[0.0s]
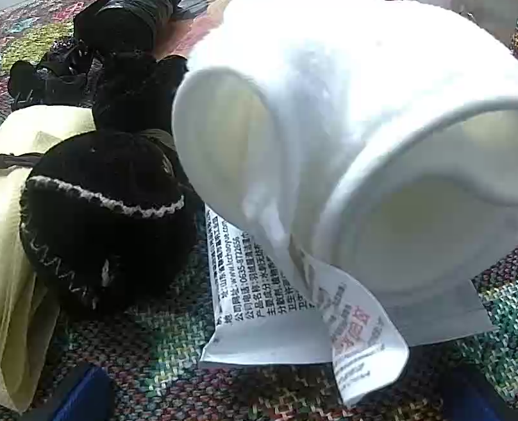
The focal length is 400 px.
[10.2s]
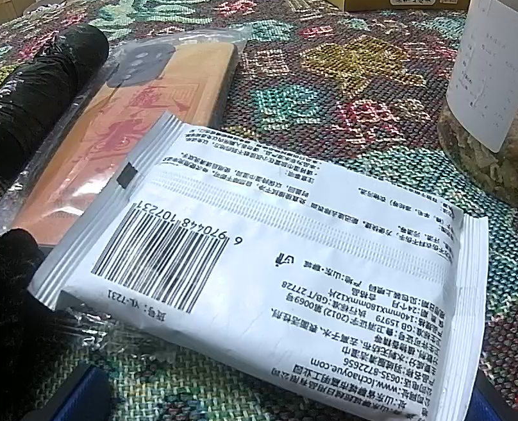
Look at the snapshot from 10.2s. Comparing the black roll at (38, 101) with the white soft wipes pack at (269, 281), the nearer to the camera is the white soft wipes pack.
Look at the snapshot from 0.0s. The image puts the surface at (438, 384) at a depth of 0.102 m.
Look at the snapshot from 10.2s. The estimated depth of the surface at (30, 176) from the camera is 0.156 m.
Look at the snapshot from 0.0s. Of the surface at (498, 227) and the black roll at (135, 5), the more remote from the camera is the black roll at (135, 5).
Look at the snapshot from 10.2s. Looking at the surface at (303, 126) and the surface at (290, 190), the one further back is the surface at (303, 126).
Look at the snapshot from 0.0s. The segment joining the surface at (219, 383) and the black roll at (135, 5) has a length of 0.208 m.
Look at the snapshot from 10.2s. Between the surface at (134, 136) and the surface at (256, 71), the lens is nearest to the surface at (134, 136).
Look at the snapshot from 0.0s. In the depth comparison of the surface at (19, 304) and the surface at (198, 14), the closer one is the surface at (19, 304).
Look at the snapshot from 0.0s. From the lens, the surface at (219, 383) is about 0.106 m away.
